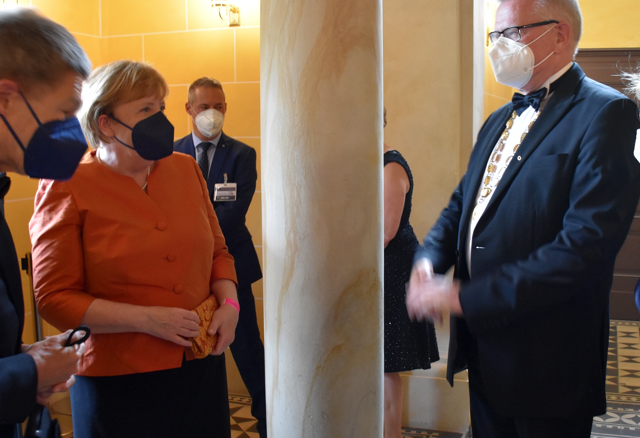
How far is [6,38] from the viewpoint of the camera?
1387 mm

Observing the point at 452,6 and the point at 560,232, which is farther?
the point at 452,6

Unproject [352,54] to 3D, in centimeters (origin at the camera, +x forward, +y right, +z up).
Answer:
(244, 11, 57)

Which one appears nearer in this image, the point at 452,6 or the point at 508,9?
the point at 508,9

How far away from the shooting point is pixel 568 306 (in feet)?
6.20

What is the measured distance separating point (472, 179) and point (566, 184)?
36cm

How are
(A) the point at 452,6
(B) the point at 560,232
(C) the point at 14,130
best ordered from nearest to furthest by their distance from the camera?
(C) the point at 14,130
(B) the point at 560,232
(A) the point at 452,6

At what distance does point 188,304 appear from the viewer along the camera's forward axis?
201cm

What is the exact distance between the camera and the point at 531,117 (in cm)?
207

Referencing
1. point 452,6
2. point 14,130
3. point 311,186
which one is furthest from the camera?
point 452,6

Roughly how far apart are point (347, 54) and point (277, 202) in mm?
572

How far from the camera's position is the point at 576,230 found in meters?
1.78

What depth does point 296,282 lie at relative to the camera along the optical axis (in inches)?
99.0

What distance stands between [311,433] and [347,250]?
685 mm

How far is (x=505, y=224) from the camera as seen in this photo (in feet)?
6.40

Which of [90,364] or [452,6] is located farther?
[452,6]

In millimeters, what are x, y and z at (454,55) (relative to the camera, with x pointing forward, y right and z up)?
(4000, 764, 926)

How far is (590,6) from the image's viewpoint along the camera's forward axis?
21.6 feet

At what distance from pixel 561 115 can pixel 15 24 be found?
1.36m

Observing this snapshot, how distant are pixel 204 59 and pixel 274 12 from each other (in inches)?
96.8

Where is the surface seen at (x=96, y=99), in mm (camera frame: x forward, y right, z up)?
(1958, -612, 326)

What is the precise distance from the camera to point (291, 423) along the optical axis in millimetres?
2568

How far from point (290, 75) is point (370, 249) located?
0.68 m
